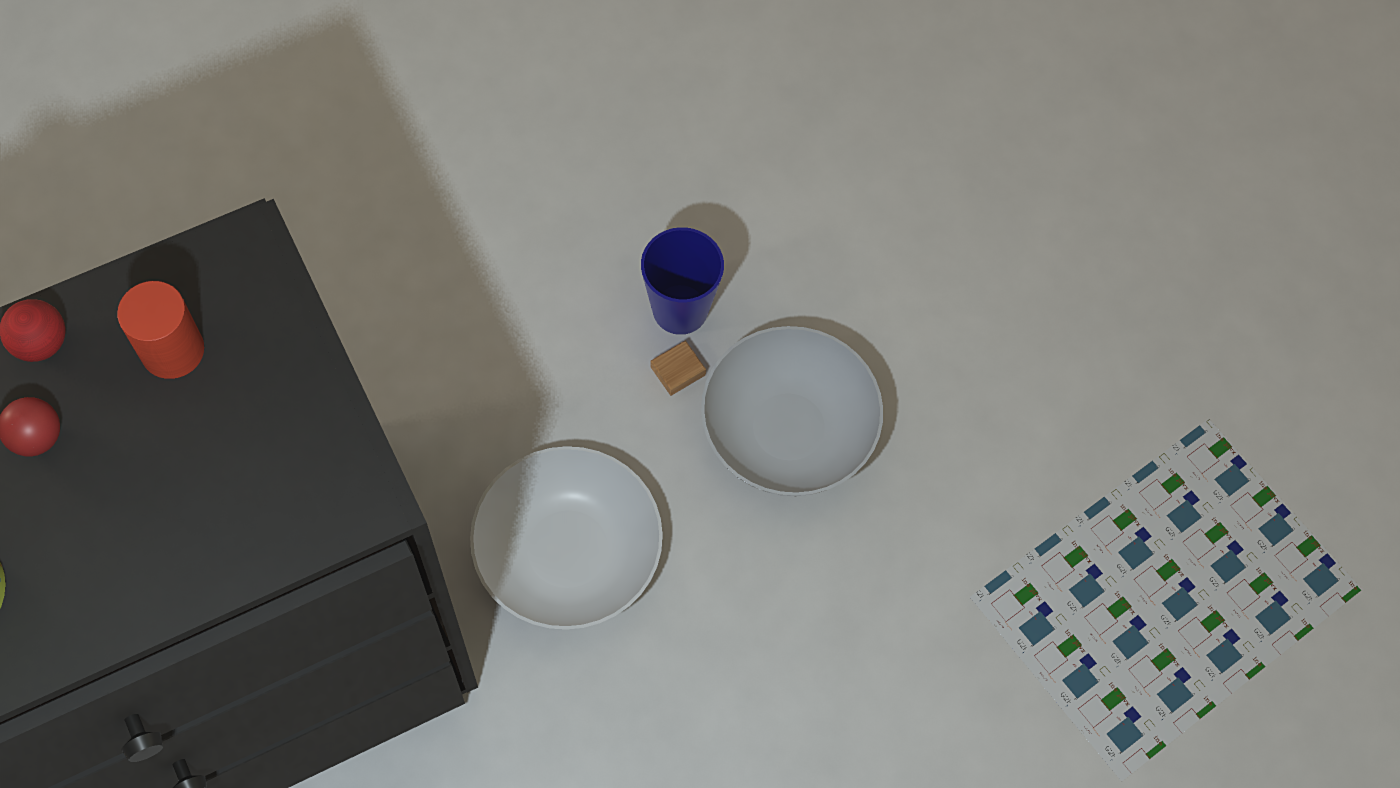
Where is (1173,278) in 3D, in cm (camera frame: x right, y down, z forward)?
(46.4, -11.3, 192.1)

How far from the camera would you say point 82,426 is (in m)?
1.339

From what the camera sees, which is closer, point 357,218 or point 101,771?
point 101,771

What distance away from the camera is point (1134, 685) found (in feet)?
5.788

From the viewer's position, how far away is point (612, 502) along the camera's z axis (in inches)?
70.99

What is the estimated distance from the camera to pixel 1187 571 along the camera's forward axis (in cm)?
180.6

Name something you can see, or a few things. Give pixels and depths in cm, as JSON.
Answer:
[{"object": "bowl", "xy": [566, 537], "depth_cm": 179.7}, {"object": "ball", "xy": [32, 330], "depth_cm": 132.2}]

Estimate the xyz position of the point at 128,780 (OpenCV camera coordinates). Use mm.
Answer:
(-427, 289, 1465)

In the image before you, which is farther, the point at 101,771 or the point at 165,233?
the point at 165,233

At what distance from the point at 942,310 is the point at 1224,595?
0.376 metres

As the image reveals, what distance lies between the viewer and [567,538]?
70.75 inches

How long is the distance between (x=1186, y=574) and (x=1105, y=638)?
0.101 meters

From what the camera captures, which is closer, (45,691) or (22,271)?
(45,691)

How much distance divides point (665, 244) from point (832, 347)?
18.4 centimetres

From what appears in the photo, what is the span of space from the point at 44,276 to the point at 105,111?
18.7 cm

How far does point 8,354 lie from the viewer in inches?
53.47

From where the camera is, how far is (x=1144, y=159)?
6.465ft

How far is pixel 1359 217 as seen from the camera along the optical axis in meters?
1.952
